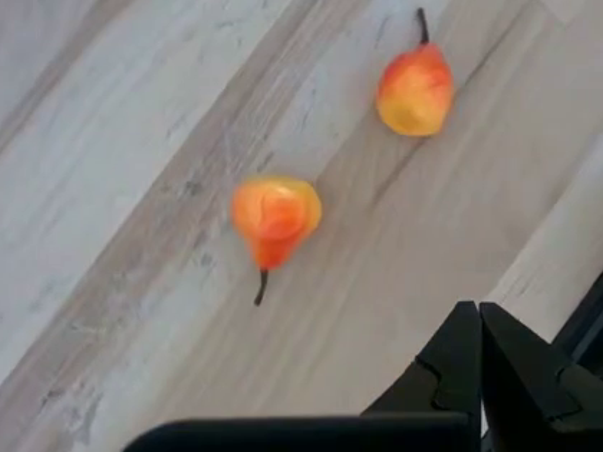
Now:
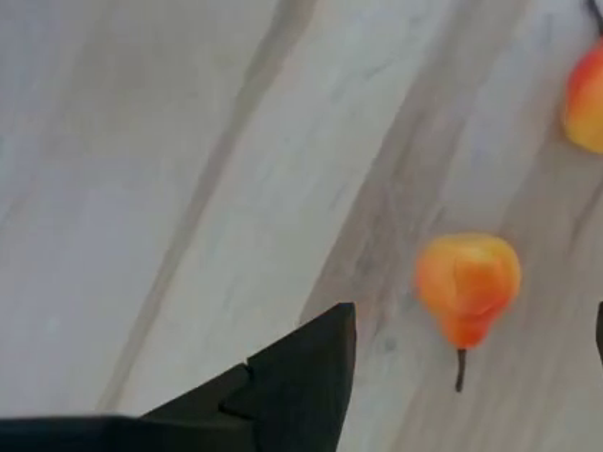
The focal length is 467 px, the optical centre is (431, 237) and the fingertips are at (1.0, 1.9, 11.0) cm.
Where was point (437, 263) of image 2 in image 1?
[251, 193]
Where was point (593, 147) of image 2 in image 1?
[395, 128]
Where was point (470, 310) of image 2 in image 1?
[270, 235]
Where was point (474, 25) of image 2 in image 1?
[322, 6]
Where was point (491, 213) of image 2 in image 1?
[312, 164]
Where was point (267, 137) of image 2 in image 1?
[114, 56]
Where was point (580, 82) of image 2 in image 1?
[390, 75]
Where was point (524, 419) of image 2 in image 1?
[314, 334]
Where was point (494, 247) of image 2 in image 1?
[301, 188]
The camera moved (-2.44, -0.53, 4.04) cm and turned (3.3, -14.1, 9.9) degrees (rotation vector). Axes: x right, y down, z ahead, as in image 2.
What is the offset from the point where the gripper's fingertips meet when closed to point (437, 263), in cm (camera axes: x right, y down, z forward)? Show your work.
Match in image 1: (251, 193)
Lens distortion: small
With the camera's turn undone = (251, 193) rotated by (-3.3, 14.1, -9.9) degrees = (371, 242)
Parallax in x = 371 - 437 = -66 px
Pixels from centre = 371 - 431 = -60 px
Depth = (focal length × move right - pixels from centre × move ahead) / parallax = (467 × (-2.44) - (-60) × 4.04) / (-66) = (-1139.48 - (-242.4)) / (-66) = -897.08 / (-66) = 13.6 cm
Right of the camera = (x - centre x) × depth / focal length = (437 - 431) × 13.6 / 467 = 0.2 cm
Down from the camera = (y - centre y) × depth / focal length = (263 - 237) × 13.6 / 467 = 0.8 cm
From the fingertips = (right, down, depth) - fingertips = (0.2, 0.8, 13.6) - (1.0, 1.9, 11.0) = (-0.8, -1.1, 2.6) cm
Between the fingers? no
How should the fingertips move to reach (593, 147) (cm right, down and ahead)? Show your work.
Match in image 1: (395, 128)
Lens distortion: small
With the camera's turn undone = (395, 128) rotated by (-3.3, 14.1, -9.9) degrees = (494, 153)
Parallax in x = 494 - 593 = -99 px
Pixels from centre = 494 - 431 = 63 px
Depth = (focal length × move right - pixels from centre × move ahead) / parallax = (467 × (-2.44) - 63 × 4.04) / (-99) = (-1139.48 - 254.52) / (-99) = -1394 / (-99) = 14.1 cm
Right of the camera = (x - centre x) × depth / focal length = (593 - 431) × 14.1 / 467 = 4.9 cm
Down from the camera = (y - centre y) × depth / focal length = (147 - 237) × 14.1 / 467 = -2.7 cm
From the fingertips = (right, down, depth) - fingertips = (4.9, -2.7, 14.1) - (1.0, 1.9, 11.0) = (3.9, -4.6, 3.1) cm
Between the fingers? no
